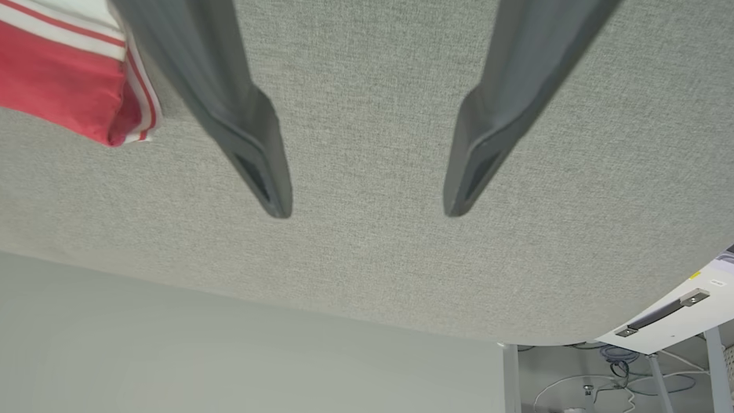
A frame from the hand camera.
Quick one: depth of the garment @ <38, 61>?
Around 24.2 centimeters.
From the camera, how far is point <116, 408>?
Around 59.7 centimeters.
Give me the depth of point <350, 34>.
Around 22.2 centimeters.
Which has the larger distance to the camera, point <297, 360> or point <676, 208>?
Point <297, 360>.
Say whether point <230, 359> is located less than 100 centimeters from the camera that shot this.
Yes.
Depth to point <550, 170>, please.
Around 25.9 centimeters.
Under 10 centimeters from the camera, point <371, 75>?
No.
